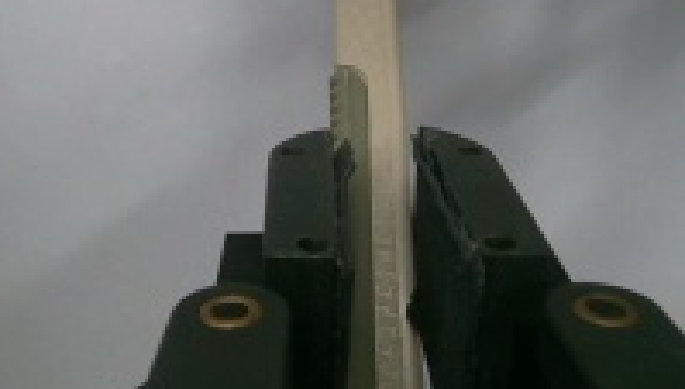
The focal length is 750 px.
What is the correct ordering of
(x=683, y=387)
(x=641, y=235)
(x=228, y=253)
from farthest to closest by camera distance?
1. (x=641, y=235)
2. (x=228, y=253)
3. (x=683, y=387)

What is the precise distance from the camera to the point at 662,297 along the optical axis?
0.143 m

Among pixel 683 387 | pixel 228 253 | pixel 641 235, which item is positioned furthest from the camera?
pixel 641 235

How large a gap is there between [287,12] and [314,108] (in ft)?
0.092

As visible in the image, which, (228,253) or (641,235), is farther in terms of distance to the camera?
(641,235)

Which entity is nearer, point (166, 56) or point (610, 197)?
point (610, 197)

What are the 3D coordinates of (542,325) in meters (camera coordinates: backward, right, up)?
(-0.074, 0.019, -0.012)

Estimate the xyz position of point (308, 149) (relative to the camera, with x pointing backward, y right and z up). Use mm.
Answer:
(-98, -5, 6)

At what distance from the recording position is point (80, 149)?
6.69 inches

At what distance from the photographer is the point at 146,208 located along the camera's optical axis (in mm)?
162

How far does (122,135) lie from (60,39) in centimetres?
3.5

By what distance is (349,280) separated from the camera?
0.275 ft

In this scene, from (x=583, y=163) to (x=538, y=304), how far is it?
83mm

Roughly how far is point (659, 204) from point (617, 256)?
0.54 inches

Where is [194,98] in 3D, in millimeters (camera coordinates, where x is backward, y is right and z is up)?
(-172, -35, 23)

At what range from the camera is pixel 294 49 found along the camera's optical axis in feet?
0.569

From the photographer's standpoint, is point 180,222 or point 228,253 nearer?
point 228,253

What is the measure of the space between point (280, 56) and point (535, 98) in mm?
58

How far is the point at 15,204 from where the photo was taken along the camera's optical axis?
16.6cm

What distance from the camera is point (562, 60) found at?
0.539ft

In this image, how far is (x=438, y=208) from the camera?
0.293 ft

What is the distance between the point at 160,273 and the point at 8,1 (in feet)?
0.297

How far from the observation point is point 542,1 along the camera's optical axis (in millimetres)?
171
